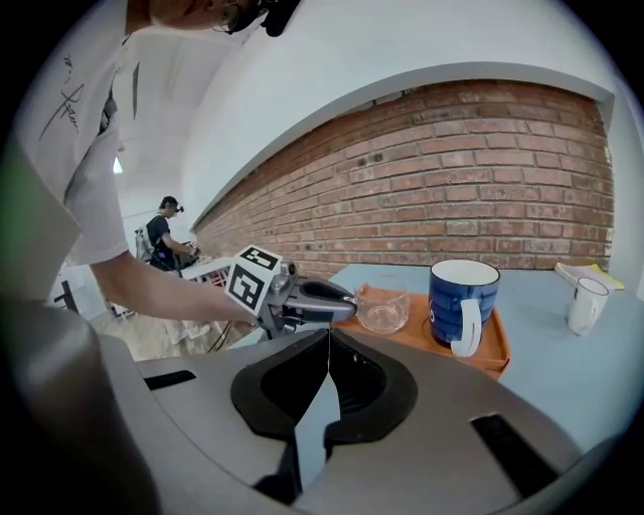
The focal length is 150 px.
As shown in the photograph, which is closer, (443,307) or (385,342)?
(385,342)

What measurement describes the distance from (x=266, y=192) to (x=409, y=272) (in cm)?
98.1

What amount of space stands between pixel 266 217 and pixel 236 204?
1.671 ft

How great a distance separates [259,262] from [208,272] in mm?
1407

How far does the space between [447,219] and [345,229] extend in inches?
16.45

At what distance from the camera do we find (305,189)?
0.760 metres

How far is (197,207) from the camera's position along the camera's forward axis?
1829mm

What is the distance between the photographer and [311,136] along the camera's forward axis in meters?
0.639

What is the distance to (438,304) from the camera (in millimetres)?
136

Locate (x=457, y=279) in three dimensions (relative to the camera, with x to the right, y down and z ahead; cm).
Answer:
(13.3, 2.3, 13.0)

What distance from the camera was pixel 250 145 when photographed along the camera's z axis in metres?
0.725

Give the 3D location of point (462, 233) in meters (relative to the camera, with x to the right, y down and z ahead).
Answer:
(0.464, -0.079, 0.426)

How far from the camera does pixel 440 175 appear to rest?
1.362 feet

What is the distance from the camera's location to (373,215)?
600 millimetres

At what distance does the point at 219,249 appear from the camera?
1940mm

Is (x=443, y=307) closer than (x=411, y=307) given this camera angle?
Yes

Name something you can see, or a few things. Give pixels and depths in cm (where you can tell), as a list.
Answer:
- blue mug [462, 293]: 11.0 cm
- small white mug [588, 293]
- brick wall [483, 182]

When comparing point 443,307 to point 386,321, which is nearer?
point 443,307
